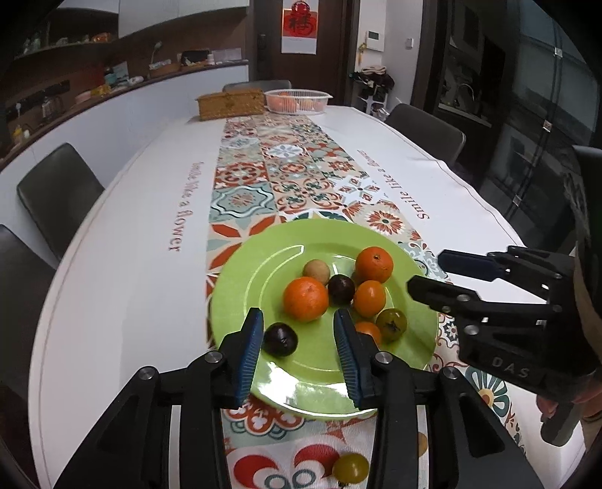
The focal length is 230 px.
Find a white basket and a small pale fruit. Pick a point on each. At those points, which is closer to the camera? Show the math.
White basket: pixel (291, 100), depth ≈ 70.3 cm
Small pale fruit: pixel (314, 269), depth ≈ 22.1 cm
Comparison: 22.1 < 70.3
Closer to the camera: small pale fruit
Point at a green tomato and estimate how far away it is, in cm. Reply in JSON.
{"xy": [391, 321], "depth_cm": 18.3}
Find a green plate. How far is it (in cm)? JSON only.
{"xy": [304, 382], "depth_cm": 16.3}
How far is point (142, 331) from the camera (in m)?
0.192
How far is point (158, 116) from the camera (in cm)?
132.4
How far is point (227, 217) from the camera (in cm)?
31.8
